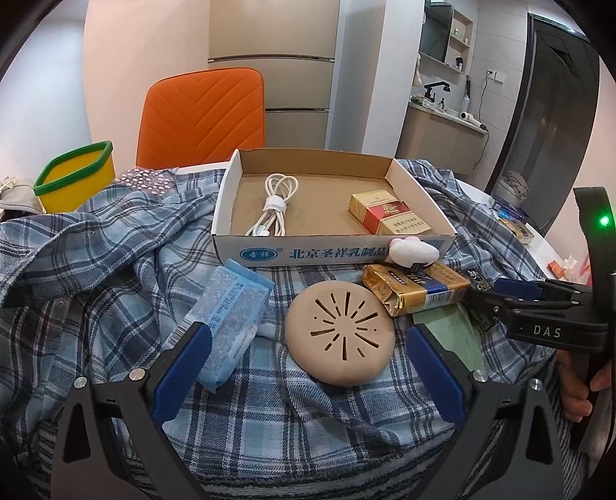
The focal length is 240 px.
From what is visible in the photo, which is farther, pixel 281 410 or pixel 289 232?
pixel 289 232

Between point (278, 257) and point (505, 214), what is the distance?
18.56 inches

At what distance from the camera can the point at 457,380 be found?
0.202 ft

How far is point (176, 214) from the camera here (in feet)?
0.742

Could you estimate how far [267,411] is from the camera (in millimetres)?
125

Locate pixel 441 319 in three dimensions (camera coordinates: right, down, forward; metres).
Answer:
(0.114, 0.053, 0.173)

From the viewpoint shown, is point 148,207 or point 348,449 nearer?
point 348,449

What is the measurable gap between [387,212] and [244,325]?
0.642 ft

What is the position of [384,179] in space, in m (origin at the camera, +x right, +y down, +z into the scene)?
(0.126, -0.126, 0.357)

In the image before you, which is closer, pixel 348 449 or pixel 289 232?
pixel 348 449

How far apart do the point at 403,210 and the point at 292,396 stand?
0.752 feet

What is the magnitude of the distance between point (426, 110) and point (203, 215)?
53.28 inches

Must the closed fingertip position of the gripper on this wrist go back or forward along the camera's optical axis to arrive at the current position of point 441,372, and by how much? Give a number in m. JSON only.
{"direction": "back", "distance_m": 0.059}

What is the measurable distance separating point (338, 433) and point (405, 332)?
0.311 feet

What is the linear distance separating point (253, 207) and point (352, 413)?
0.232 m

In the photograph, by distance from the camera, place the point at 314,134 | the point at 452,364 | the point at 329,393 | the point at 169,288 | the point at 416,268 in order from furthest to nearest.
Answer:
the point at 314,134
the point at 416,268
the point at 169,288
the point at 329,393
the point at 452,364

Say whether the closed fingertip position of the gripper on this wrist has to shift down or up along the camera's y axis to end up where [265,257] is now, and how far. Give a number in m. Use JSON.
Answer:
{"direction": "up", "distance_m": 0.034}

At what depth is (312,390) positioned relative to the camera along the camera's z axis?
0.404 ft

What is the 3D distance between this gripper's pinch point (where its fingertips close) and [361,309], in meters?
0.055

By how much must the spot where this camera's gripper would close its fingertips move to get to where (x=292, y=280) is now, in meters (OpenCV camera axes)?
(-0.012, -0.014, 0.072)

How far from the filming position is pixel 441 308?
180mm

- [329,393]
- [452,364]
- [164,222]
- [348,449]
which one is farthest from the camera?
[164,222]

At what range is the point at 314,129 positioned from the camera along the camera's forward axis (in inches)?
37.78

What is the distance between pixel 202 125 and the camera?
1.582ft

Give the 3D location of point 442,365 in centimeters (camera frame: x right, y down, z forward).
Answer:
(5.2, 4.1, 7.2)

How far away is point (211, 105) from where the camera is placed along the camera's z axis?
457 mm

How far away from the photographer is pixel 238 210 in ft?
0.859
